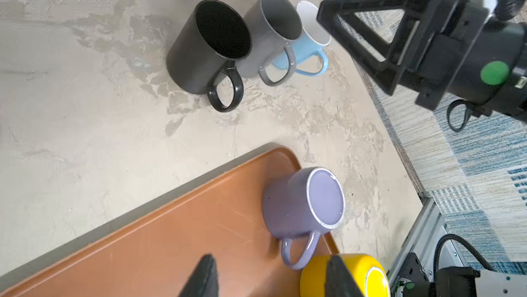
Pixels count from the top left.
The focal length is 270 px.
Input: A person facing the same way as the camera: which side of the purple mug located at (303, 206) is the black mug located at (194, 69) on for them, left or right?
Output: Left.
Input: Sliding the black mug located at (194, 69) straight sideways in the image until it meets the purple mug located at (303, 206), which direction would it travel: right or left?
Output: Right.
